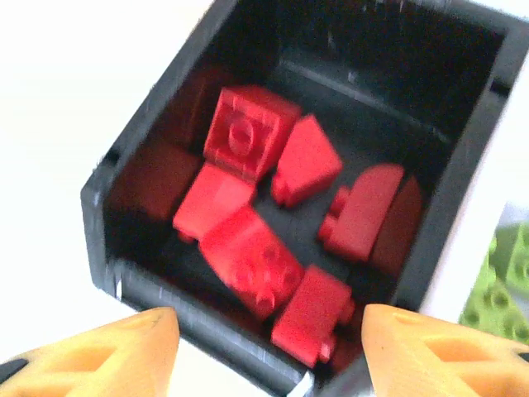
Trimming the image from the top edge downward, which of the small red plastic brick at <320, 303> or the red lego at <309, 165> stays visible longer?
the small red plastic brick
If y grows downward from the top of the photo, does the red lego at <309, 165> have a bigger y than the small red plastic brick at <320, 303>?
no
